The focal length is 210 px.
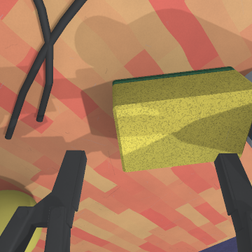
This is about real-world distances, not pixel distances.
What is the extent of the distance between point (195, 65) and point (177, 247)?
297mm

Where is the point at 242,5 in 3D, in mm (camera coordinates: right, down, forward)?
(75, -77, 135)

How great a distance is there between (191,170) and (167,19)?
15.3cm

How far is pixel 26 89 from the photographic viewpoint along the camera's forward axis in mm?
155

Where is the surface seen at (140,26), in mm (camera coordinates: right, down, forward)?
(10, -65, 139)

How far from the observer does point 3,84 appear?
0.157m

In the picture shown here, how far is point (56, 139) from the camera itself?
0.623 ft

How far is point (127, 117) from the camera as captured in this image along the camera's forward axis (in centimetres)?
13.1

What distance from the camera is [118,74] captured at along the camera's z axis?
0.157 m

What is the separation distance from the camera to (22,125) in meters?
0.179

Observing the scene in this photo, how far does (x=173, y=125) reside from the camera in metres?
0.138

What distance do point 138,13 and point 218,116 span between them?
3.28 inches

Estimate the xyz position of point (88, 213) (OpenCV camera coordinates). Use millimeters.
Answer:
(-47, 107, 261)

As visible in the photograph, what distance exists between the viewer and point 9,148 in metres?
0.193

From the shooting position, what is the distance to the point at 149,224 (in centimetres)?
28.6
